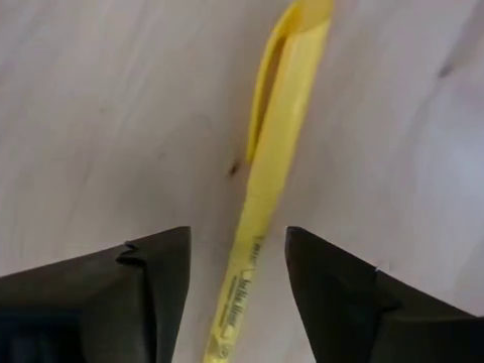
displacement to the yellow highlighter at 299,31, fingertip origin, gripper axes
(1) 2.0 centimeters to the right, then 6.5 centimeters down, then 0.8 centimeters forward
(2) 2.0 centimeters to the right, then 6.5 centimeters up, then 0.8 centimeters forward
(2)

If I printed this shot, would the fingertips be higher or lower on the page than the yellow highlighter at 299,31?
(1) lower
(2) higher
(1)

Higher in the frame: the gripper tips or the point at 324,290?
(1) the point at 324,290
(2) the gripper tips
(2)

